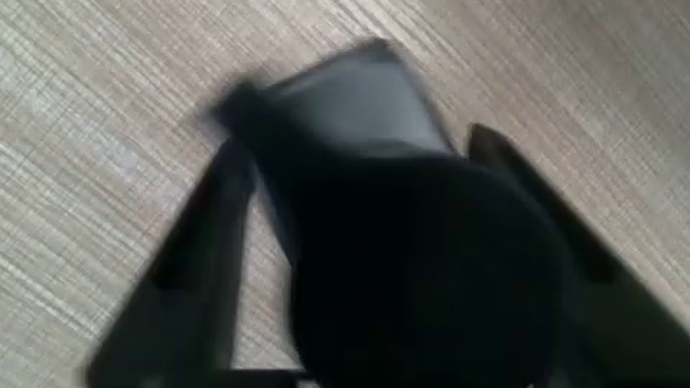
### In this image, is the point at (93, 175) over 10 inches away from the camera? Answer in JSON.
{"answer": false}

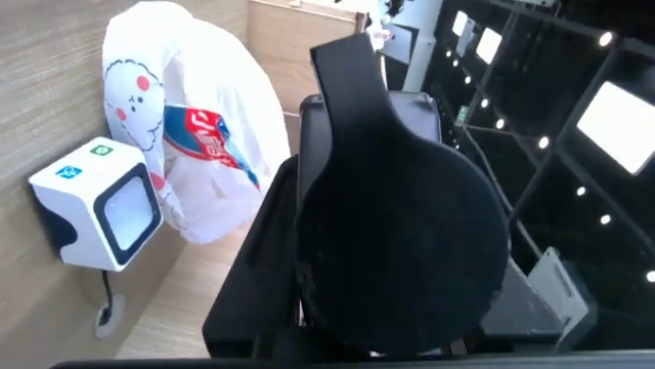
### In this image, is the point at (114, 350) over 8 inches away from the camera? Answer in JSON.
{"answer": true}

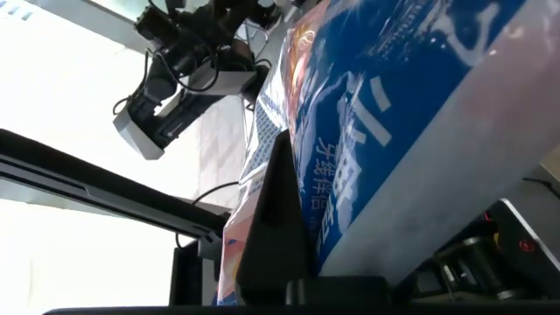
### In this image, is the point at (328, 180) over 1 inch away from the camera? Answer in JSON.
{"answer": true}

